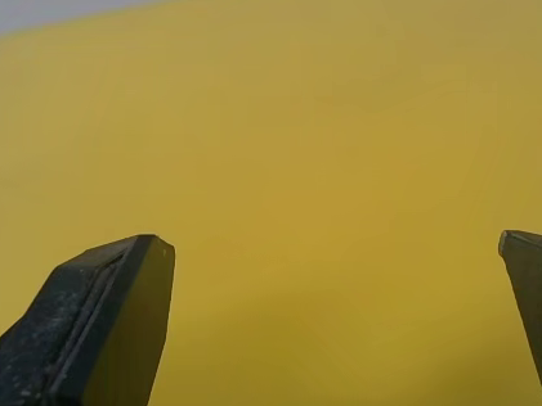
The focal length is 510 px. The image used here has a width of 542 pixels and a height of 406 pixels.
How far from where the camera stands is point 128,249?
8.1 centimetres

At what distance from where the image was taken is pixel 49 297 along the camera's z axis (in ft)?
0.226

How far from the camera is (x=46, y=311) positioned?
66mm

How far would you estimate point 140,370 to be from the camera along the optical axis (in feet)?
0.253

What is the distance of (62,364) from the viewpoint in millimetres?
59

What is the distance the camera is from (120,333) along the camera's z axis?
2.66 inches
